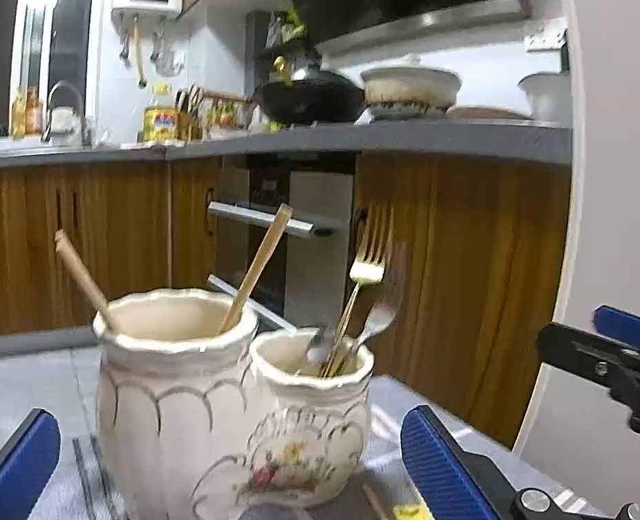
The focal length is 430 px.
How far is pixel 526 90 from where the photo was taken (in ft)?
1.832

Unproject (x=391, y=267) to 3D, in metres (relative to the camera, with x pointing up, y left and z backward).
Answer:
(-0.005, -0.050, -0.293)

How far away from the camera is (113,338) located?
170 millimetres

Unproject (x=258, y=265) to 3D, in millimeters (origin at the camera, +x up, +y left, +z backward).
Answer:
(-3, 32, -219)

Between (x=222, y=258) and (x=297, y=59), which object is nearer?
(x=222, y=258)

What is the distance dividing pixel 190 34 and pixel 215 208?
1391 mm

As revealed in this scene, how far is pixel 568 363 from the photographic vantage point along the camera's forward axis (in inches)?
6.28

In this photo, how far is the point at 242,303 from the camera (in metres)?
0.222

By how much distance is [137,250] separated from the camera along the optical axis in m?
1.537

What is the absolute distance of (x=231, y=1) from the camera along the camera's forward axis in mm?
1696

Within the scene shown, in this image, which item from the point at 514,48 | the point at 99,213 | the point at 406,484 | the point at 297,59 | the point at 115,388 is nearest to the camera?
the point at 115,388

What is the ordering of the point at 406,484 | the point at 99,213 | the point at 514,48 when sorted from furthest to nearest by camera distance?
1. the point at 99,213
2. the point at 514,48
3. the point at 406,484

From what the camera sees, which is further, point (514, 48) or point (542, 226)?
point (514, 48)

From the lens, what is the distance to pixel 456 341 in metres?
0.573

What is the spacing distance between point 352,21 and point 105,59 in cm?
126.8

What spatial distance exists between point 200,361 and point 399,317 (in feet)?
1.707

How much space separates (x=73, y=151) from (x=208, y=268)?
669 millimetres

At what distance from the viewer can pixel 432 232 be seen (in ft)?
1.979

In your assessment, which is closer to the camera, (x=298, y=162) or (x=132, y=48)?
(x=298, y=162)

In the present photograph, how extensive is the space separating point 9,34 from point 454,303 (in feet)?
7.629

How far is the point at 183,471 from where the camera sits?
17.6 cm

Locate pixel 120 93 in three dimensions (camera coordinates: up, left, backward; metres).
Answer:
(0.863, 0.952, -1.857)

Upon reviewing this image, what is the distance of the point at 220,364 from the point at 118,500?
140mm
